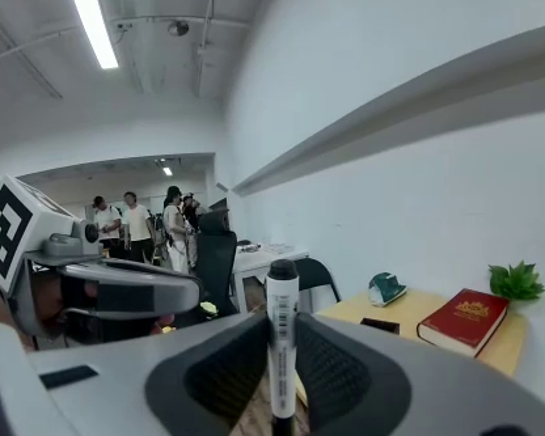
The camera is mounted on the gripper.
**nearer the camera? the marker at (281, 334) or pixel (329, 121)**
The marker at (281, 334).

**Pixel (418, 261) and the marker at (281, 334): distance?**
82.9 centimetres.

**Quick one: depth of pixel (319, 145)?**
118.2 centimetres.

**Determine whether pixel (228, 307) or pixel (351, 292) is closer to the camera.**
Pixel (351, 292).

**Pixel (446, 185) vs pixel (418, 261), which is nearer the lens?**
Pixel (446, 185).

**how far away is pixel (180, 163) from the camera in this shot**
492.4 centimetres.

